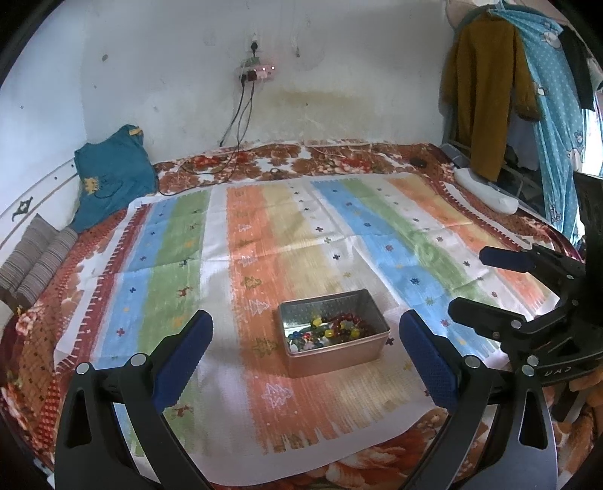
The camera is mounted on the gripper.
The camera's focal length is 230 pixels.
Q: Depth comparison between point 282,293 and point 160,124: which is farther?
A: Point 160,124
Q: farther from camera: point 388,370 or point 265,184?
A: Point 265,184
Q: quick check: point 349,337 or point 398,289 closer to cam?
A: Point 349,337
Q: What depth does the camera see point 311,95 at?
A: ~37.7 inches
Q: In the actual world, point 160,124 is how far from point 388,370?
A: ~50.4 inches
